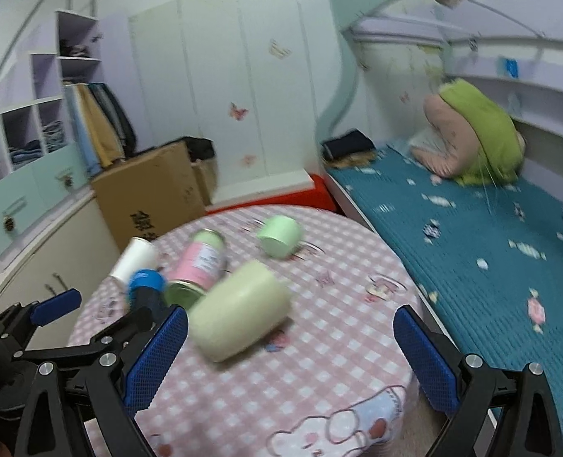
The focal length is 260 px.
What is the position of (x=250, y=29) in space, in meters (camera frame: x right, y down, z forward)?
(-0.213, -1.309, 1.296)

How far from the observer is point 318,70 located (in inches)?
58.21

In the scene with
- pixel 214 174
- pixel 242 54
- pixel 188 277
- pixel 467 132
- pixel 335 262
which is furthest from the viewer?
pixel 214 174

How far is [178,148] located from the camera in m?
1.166

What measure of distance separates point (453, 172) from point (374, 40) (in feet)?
3.560

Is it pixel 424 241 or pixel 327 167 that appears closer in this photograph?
pixel 424 241

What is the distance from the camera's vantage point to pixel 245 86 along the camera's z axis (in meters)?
1.493

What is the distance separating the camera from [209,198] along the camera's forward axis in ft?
4.967

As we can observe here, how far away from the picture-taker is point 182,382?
0.235 meters

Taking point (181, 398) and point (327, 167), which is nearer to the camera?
point (181, 398)

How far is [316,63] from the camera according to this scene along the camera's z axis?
57.14 inches

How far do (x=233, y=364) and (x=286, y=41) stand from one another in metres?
1.780

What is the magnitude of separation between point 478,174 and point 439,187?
0.834 ft

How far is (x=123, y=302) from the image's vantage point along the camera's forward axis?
37.6 cm

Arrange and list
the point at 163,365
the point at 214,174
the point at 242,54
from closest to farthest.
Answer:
the point at 163,365, the point at 242,54, the point at 214,174

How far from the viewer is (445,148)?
117.8cm

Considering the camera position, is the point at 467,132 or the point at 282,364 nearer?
the point at 282,364

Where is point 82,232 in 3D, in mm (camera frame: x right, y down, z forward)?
(-901, 11, 900)

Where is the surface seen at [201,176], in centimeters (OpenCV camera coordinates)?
(-47.3, -30.6, 144.3)

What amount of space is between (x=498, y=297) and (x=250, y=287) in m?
0.691

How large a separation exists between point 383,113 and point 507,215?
1.177m

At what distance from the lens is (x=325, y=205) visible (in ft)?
4.994

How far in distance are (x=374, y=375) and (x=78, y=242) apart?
118.4cm
